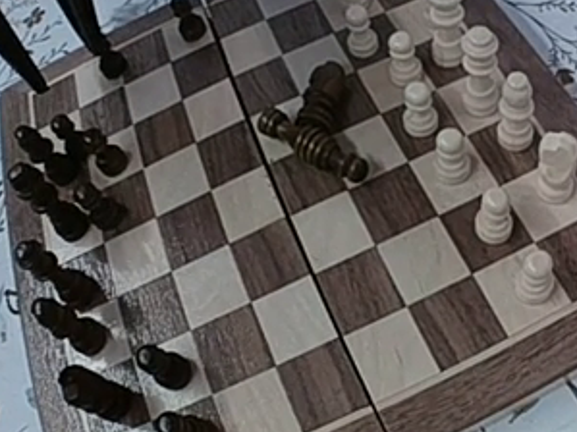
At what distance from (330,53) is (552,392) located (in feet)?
0.65

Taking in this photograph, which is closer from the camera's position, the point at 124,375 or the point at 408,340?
the point at 408,340

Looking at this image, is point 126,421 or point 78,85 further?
point 78,85

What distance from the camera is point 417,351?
0.25 metres

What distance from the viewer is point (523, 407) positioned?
0.25 m

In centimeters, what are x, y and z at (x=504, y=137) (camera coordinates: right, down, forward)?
(9.5, -3.4, 27.7)

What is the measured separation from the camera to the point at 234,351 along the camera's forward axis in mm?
270

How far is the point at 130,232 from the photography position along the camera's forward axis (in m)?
0.31

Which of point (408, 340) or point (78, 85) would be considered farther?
point (78, 85)

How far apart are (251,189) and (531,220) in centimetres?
12.6

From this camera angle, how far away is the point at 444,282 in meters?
0.26

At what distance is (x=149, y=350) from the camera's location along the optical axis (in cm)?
25.7

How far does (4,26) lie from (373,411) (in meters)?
0.23

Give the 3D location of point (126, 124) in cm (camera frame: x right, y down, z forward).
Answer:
(-8.8, -4.8, 34.6)

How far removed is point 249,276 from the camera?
284 millimetres

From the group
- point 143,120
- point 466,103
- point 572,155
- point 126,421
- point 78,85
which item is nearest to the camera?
point 572,155

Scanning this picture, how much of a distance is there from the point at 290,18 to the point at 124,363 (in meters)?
0.20

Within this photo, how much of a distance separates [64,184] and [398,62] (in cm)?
18.3

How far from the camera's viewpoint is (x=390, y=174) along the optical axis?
0.29 meters

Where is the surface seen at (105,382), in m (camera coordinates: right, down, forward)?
(-0.076, 0.068, 0.259)

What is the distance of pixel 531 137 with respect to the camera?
0.895 ft

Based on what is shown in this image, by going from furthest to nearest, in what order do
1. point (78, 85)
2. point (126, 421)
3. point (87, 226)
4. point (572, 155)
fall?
point (78, 85) > point (87, 226) > point (126, 421) > point (572, 155)

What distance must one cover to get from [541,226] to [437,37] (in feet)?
0.35
